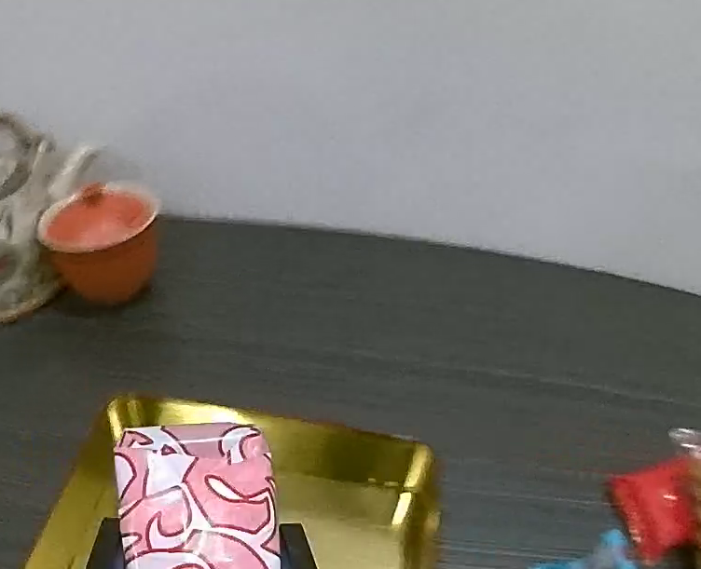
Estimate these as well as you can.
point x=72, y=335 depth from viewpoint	379 millimetres
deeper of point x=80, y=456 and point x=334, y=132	Point x=334, y=132
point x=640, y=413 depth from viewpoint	382 millimetres
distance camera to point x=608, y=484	329 millimetres
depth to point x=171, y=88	438 millimetres
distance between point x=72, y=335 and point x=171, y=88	217 millimetres
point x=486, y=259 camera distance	502 millimetres
